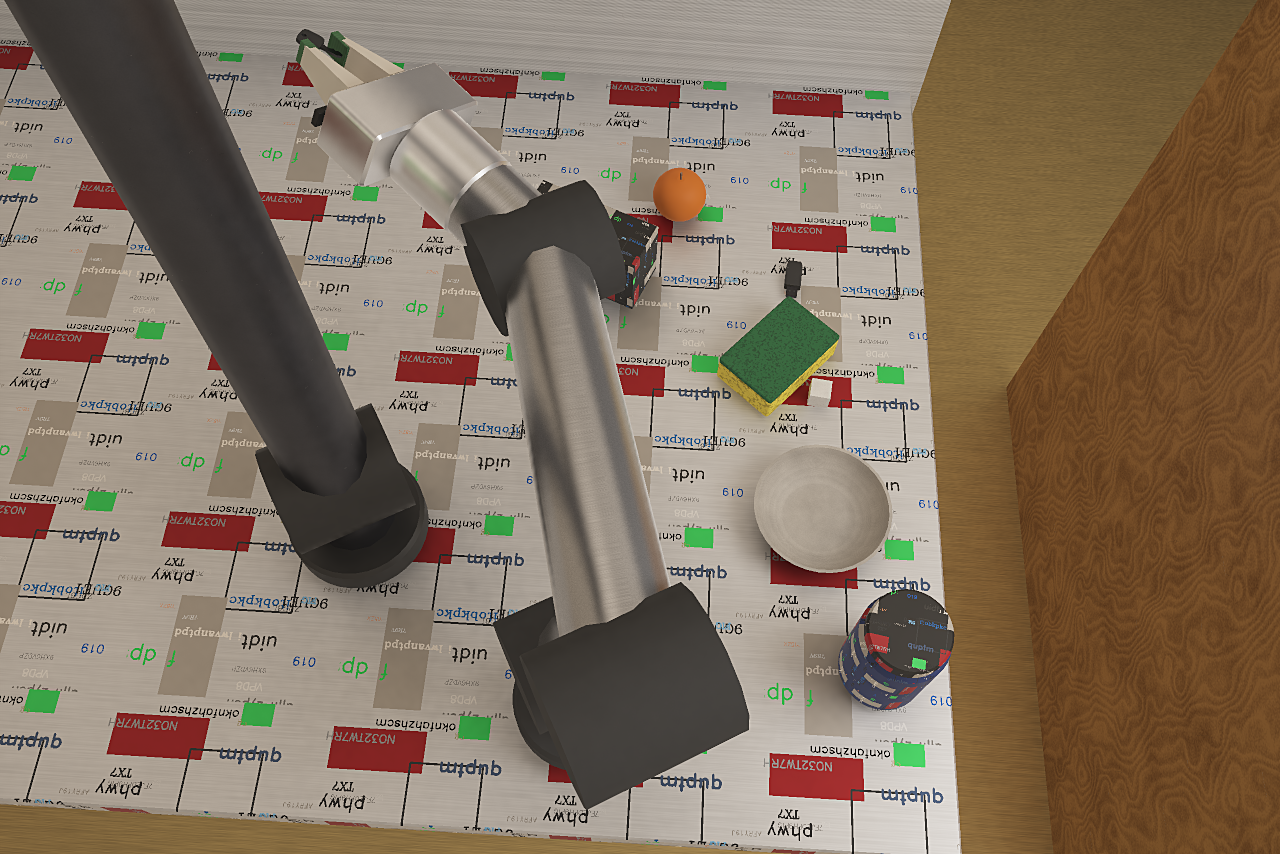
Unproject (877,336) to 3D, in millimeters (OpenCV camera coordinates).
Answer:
(260, -99, 1240)

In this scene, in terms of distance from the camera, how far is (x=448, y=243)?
4.208 ft

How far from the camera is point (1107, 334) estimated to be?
163.0 centimetres

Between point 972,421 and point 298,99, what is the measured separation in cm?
127.6

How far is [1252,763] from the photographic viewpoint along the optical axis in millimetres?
1185

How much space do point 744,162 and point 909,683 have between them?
0.663 meters

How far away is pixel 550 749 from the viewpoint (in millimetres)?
1000

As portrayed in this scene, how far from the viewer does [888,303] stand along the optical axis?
1259mm

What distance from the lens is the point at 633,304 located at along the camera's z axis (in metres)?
1.244

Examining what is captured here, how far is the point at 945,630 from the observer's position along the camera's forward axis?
0.963 metres

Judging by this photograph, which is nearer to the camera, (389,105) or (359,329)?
(389,105)

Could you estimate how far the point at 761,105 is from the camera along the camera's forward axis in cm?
138.4

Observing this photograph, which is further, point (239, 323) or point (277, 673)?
point (277, 673)

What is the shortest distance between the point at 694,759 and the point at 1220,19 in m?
2.272

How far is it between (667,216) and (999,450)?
3.276ft

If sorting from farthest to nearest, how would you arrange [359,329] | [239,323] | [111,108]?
[359,329], [239,323], [111,108]

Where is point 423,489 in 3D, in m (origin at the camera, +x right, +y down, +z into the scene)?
(-0.219, 0.063, 1.146)
